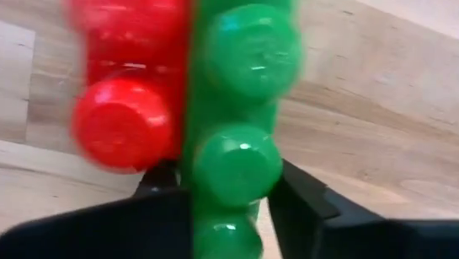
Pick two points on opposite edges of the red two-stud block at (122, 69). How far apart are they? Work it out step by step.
Real size ≈ 2.7 cm
Endpoints: (87, 69), (184, 69)
Size in pixels = 184 − 87 = 97 px
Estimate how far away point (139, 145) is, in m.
0.074
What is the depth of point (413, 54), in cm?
11.1
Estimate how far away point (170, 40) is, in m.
0.073
